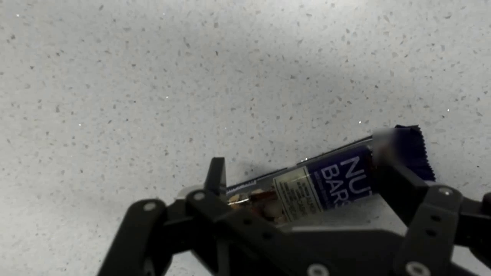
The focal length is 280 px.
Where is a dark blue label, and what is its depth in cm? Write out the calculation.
Location: (340, 173)
Edge pixels: (314, 187), (371, 168)
Size in the image = sqrt((371 - 314)**2 + (187 - 168)**2) = 60 px
Physical size ~ 3.6 cm
Distance from the camera = focal length * physical size / size in the image = 280 * 3.6 / 60 = 16.8 cm
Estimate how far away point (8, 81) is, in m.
0.192
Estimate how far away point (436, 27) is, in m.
0.167
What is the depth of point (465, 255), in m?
0.199
